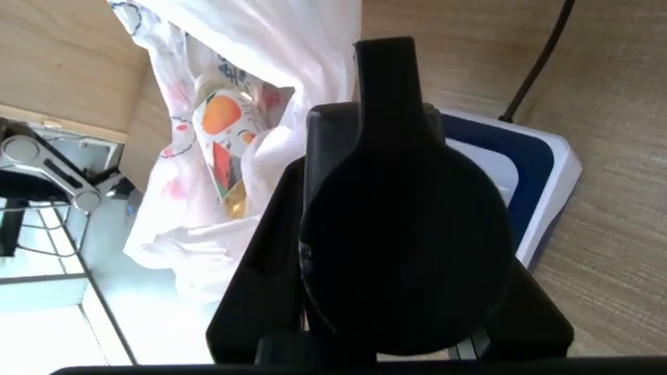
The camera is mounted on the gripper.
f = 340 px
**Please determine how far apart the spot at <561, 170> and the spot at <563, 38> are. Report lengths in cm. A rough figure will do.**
12 cm

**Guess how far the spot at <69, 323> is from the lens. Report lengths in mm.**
2332 mm

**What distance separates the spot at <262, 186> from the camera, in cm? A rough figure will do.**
23 cm

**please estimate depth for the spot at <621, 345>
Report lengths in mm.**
172 mm

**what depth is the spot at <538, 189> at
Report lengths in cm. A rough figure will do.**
15 cm

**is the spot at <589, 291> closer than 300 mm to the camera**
Yes

